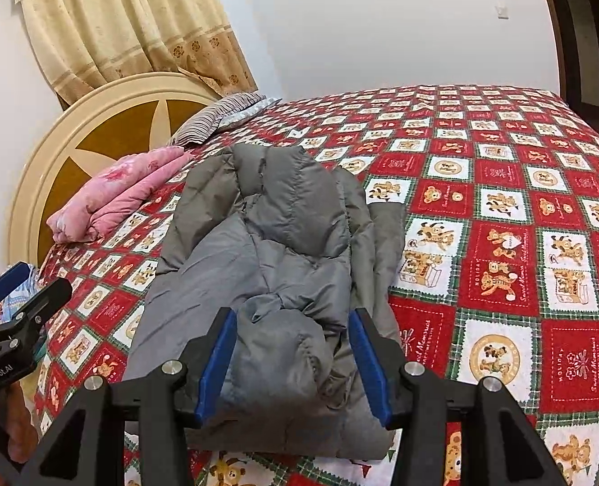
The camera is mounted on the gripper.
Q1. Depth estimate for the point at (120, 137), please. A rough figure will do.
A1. ~111 centimeters

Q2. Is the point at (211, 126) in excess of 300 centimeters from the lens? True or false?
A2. False

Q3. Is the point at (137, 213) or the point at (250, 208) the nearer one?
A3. The point at (250, 208)

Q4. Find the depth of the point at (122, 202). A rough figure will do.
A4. ~71 centimeters

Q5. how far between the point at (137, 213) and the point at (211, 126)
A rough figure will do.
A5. ~71 centimeters

